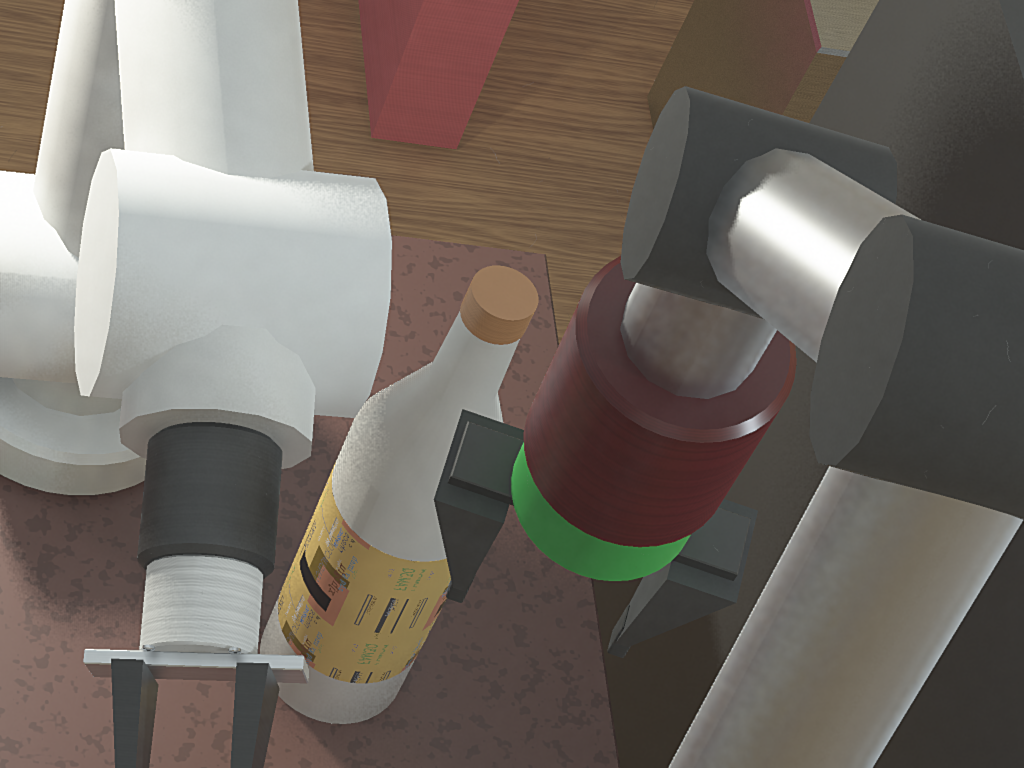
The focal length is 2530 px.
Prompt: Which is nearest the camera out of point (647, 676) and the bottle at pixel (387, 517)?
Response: The bottle at pixel (387, 517).

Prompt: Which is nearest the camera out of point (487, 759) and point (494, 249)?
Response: Point (487, 759).

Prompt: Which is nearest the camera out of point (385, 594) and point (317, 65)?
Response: Point (385, 594).

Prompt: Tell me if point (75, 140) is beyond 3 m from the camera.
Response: No.

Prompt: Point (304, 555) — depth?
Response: 1.22 m.

